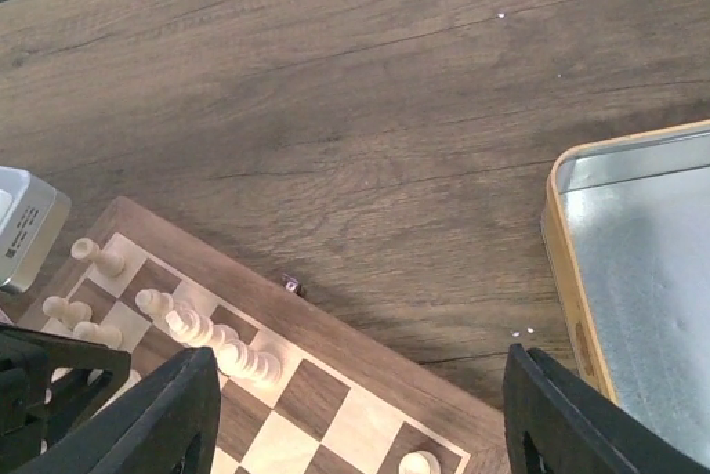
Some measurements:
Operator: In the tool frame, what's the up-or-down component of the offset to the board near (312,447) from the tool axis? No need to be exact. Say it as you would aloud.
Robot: down one hundred fifty-five millimetres
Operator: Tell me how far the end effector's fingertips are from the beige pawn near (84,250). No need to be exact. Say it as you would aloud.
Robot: two hundred seventy-two millimetres
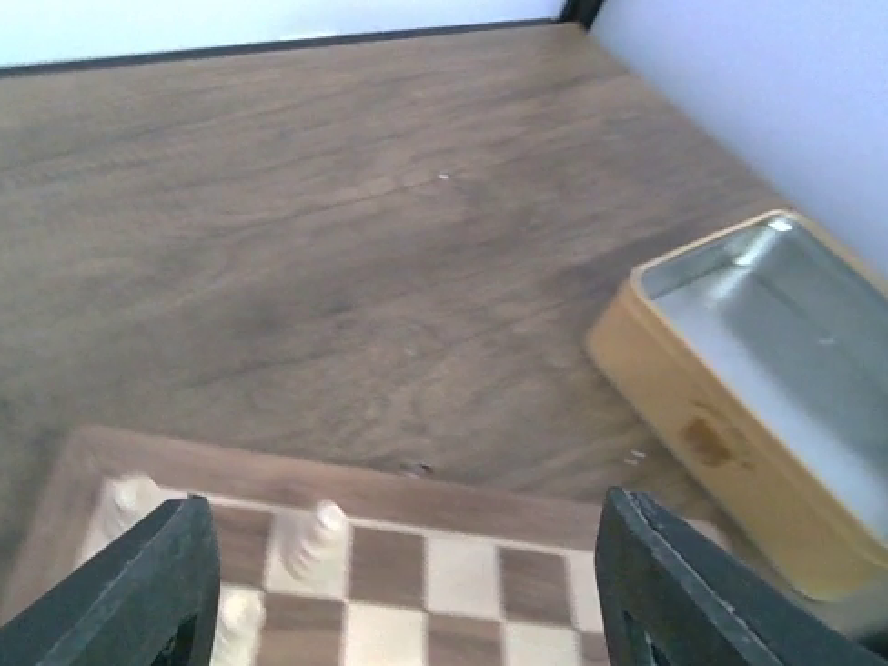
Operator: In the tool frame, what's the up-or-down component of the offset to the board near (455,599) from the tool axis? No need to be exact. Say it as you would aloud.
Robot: down one hundred fifty-six millimetres
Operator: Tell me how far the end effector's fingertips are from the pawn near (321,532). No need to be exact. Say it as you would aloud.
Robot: one hundred fifty-five millimetres
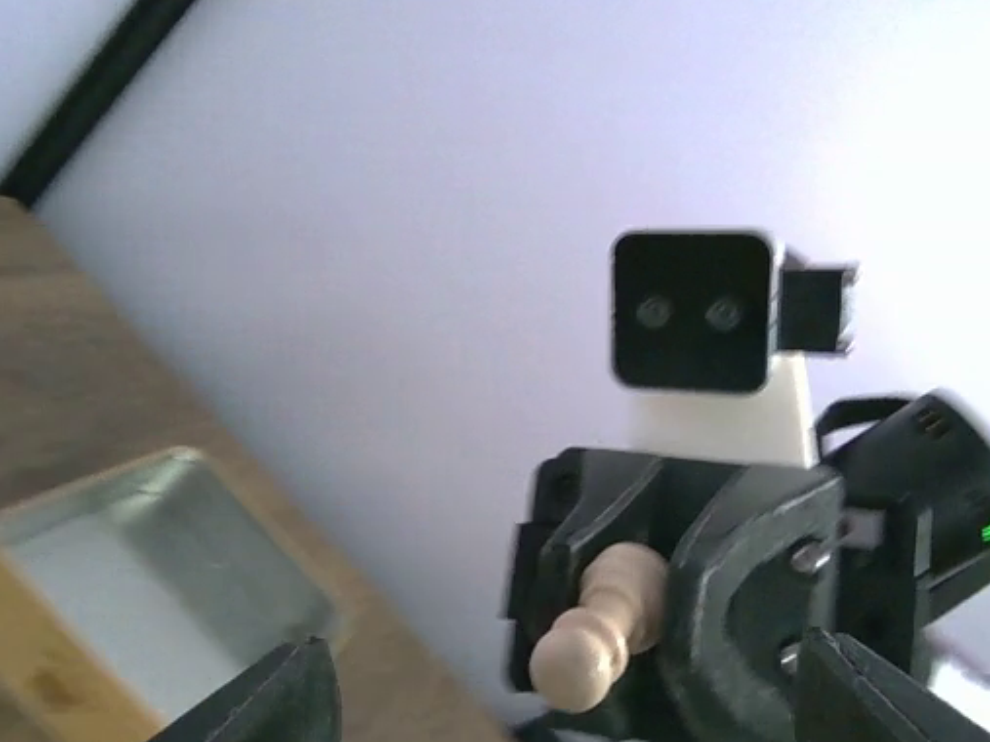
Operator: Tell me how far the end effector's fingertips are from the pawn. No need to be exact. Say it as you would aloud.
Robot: seven millimetres
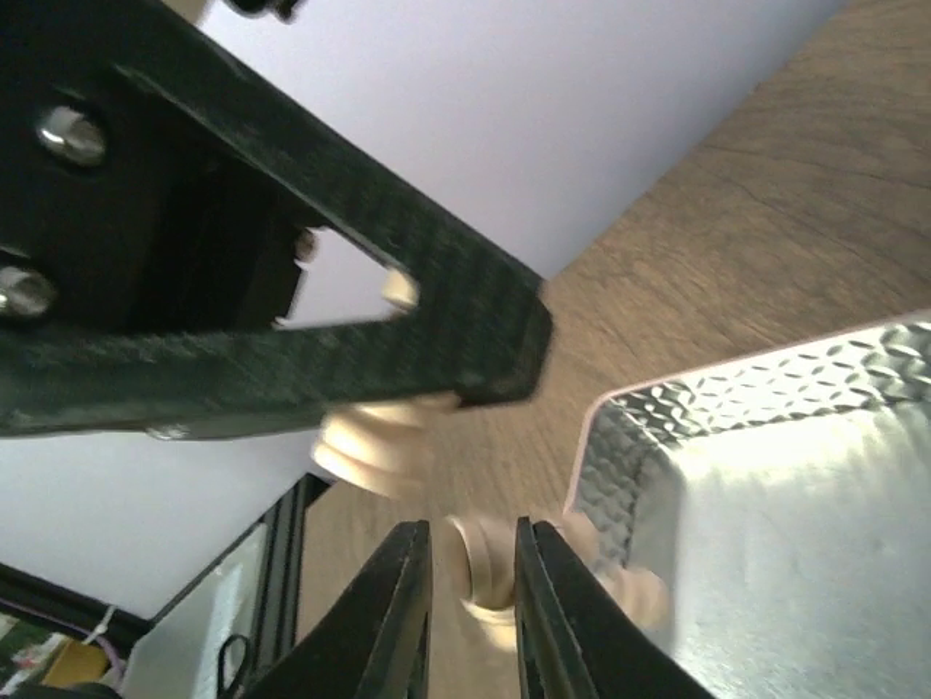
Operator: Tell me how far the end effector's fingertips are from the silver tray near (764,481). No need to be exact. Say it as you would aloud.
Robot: one hundred eighty-nine millimetres
